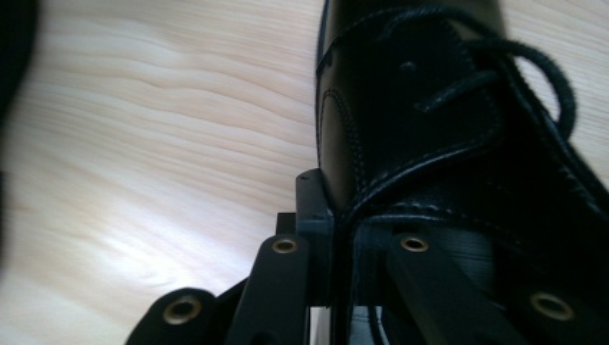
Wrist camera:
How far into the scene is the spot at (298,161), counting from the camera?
Estimated at 18.4cm.

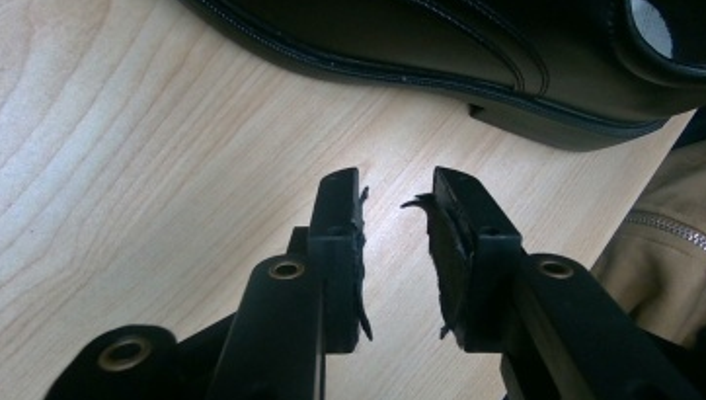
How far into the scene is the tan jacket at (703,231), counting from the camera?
Estimated at 23.9cm.

